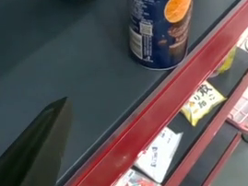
[INFO] estimated 3D distance, the spot at 18,32 to the spot at 150,171: 423 millimeters
[INFO] distant one of the spot at 74,88, the spot at 170,148: the spot at 170,148
[INFO] the spot at 18,32 distance to camera: 397 millimeters
[INFO] foreground pick, the spot at 171,51 vs the spot at 19,47: the spot at 171,51
[INFO] the spot at 155,68 vs the spot at 150,171 closest: the spot at 155,68
